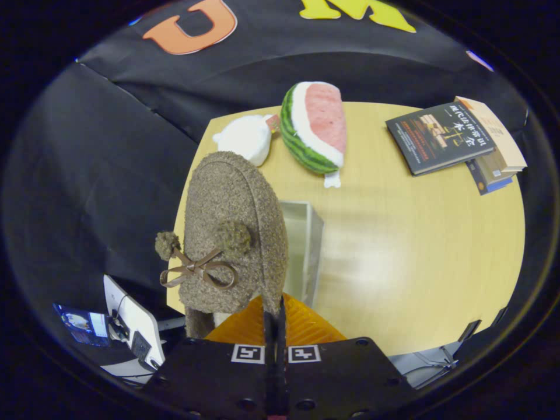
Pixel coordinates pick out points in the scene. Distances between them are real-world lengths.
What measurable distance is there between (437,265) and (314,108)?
476mm

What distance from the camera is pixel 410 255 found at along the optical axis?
317 millimetres

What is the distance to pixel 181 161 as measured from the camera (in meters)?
0.894

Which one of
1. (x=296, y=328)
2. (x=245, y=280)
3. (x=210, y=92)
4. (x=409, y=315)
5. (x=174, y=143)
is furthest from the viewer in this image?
(x=174, y=143)

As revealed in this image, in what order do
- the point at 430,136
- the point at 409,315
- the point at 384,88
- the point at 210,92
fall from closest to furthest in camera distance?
the point at 409,315, the point at 430,136, the point at 384,88, the point at 210,92

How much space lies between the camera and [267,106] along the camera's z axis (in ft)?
2.107

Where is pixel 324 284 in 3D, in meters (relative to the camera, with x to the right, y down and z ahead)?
(0.094, 0.181, 0.361)

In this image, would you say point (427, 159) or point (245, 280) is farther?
point (427, 159)

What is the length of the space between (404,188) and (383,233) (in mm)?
134

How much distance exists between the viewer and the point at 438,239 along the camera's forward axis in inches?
11.82

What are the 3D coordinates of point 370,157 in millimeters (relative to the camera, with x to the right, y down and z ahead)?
(224, -149, 410)

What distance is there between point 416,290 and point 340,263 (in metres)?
0.196

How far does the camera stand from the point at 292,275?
1.236ft

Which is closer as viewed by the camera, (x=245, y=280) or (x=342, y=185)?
(x=245, y=280)

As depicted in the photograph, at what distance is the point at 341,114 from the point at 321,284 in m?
0.441

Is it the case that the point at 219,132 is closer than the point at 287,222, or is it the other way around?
the point at 287,222

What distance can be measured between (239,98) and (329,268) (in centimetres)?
74.4

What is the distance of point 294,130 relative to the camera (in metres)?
0.353

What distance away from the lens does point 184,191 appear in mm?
582

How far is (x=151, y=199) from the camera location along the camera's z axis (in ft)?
2.689

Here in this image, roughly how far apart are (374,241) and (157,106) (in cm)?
105.0

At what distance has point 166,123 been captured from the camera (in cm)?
71.5

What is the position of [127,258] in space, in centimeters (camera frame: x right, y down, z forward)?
(-83.4, 29.4, 73.4)
